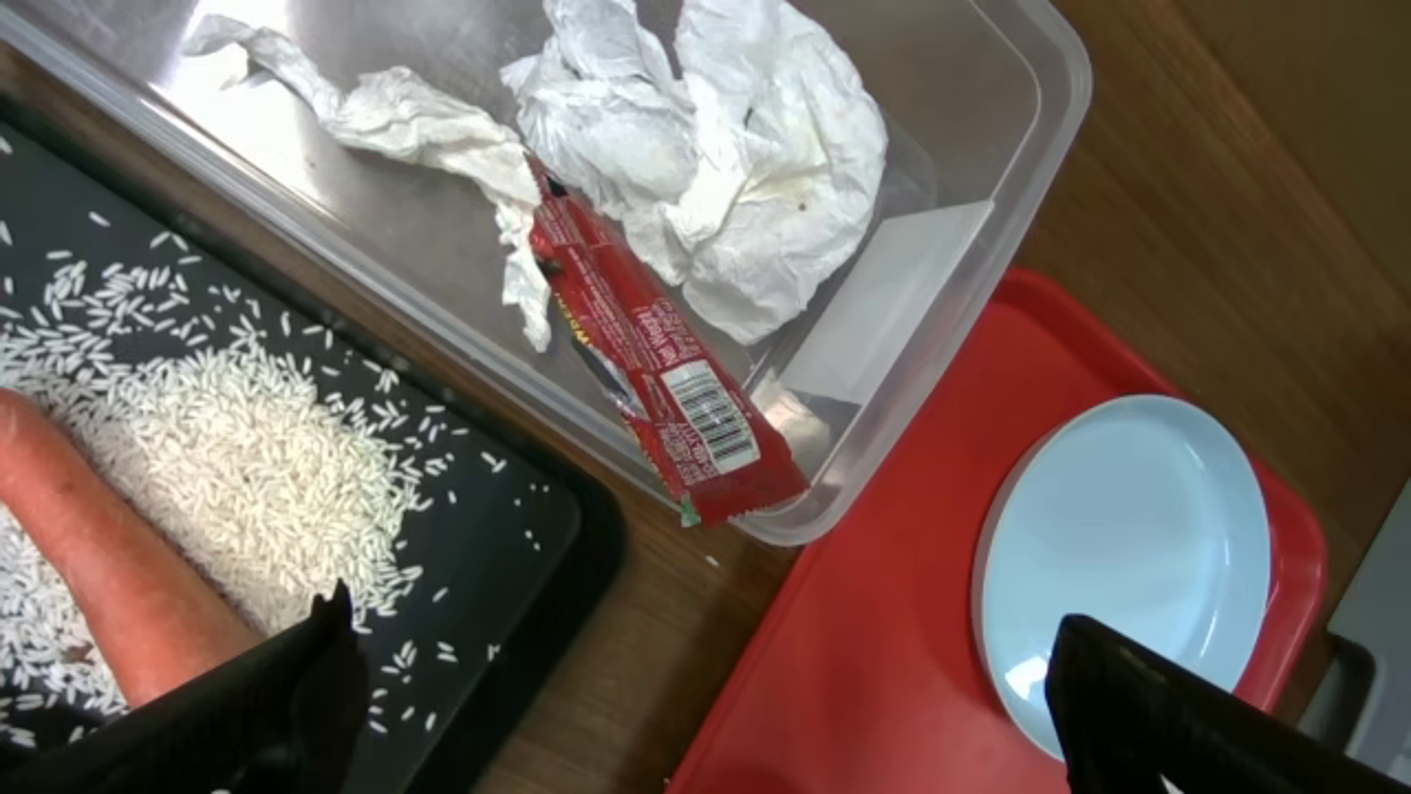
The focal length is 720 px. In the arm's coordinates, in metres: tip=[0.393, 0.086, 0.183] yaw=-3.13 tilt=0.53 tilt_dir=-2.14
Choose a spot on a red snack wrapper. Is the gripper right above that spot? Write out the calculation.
Red snack wrapper: at (717, 453)
Where the gripper would land: (552, 474)
Error right in the image: about 0.033 m
Error up in the image: about 0.018 m
Image right, in the arm's axes = (cos(yaw), sin(yaw)) = (cos(-3.13), sin(-3.13)) = (-1.000, -0.012)
Image up, in the arm's axes = (-sin(yaw), cos(yaw)) = (0.012, -1.000)
Move = error right * image right + error up * image up = 0.033 * (-1.000, -0.012) + 0.018 * (0.012, -1.000) = (-0.033, -0.018) m
Goal = tip + move = (0.393, 0.086) + (-0.033, -0.018) = (0.360, 0.068) m
Distance to move = sqrt((-0.033)^2 + (-0.018)^2) = 0.038 m
Lined up (within 0.02 m)? 0.038 >= 0.02, so no
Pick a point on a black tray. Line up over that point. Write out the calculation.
Black tray: at (525, 583)
Where the gripper would land: (552, 474)
Error right in the image: about -0.009 m
Error up in the image: about -0.042 m
Image right, in the arm's axes = (cos(yaw), sin(yaw)) = (cos(-3.13), sin(-3.13)) = (-1.000, -0.012)
Image up, in the arm's axes = (-sin(yaw), cos(yaw)) = (0.012, -1.000)
Move = error right * image right + error up * image up = -0.009 * (-1.000, -0.012) + (-0.042) * (0.012, -1.000) = (0.008, 0.042) m
Goal = tip + move = (0.393, 0.086) + (0.008, 0.042) = (0.401, 0.128) m
Distance to move = sqrt(0.008^2 + 0.042^2) = 0.043 m
Lined up already (within 0.02 m)? 0.043 >= 0.02, so no
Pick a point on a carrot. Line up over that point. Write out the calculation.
Carrot: at (168, 631)
Where the gripper would land: (552, 474)
Error right in the image: about -0.120 m
Error up in the image: about -0.043 m
Image right, in the arm's axes = (cos(yaw), sin(yaw)) = (cos(-3.13), sin(-3.13)) = (-1.000, -0.012)
Image up, in the arm's axes = (-sin(yaw), cos(yaw)) = (0.012, -1.000)
Move = error right * image right + error up * image up = -0.120 * (-1.000, -0.012) + (-0.043) * (0.012, -1.000) = (0.119, 0.044) m
Goal = tip + move = (0.393, 0.086) + (0.119, 0.044) = (0.512, 0.130) m
Distance to move = sqrt(0.119^2 + 0.044^2) = 0.127 m
Lined up already (within 0.02 m)? 0.127 >= 0.02, so no
